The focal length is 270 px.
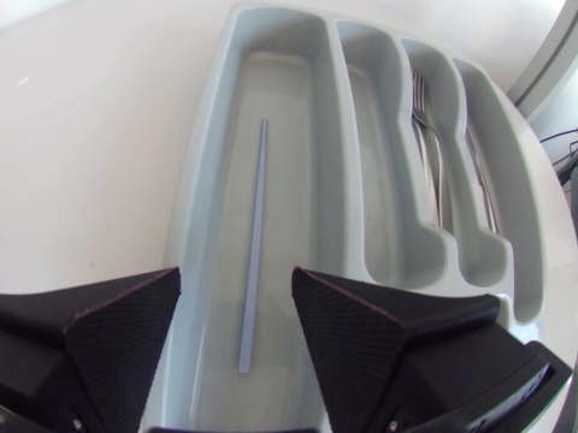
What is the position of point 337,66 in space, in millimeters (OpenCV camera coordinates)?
(38, -103, 169)

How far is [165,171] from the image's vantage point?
179 mm

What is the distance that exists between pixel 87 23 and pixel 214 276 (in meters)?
0.42

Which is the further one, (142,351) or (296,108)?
(296,108)

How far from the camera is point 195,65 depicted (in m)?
0.23

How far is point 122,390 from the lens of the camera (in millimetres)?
58

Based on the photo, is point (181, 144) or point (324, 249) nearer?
point (324, 249)

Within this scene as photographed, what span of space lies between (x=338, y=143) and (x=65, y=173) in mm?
208

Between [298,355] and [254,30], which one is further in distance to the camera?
[254,30]

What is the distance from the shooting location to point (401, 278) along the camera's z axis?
6.83 inches

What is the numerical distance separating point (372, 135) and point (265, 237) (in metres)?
0.13

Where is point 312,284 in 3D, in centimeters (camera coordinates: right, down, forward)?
(0.9, 2.5, 10.1)

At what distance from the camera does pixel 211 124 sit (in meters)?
0.14

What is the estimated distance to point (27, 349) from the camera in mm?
33

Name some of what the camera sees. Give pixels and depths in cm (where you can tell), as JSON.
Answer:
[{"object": "matching blue-grey stick", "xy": [255, 242], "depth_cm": 17.0}, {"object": "fork", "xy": [424, 126], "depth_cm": 22.6}, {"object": "organizer", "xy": [214, 156]}]

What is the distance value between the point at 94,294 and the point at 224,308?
10.0 cm

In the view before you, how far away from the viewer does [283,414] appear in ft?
0.43

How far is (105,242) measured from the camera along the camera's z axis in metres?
0.15
